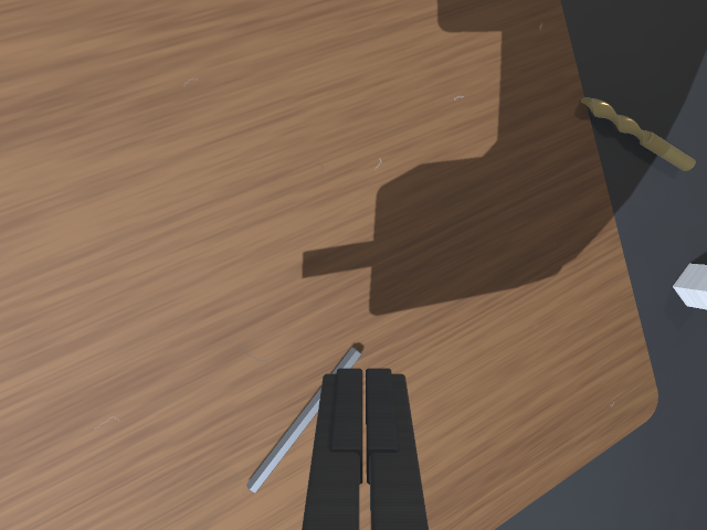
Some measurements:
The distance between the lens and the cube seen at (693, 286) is 25.2 cm.
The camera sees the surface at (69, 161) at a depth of 15.5 cm.
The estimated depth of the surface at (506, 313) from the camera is 22.4 cm.
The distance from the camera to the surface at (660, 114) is 24.5 cm.
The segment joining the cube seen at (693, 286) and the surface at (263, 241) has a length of 26.9 cm.
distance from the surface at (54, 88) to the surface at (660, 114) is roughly 32.0 cm
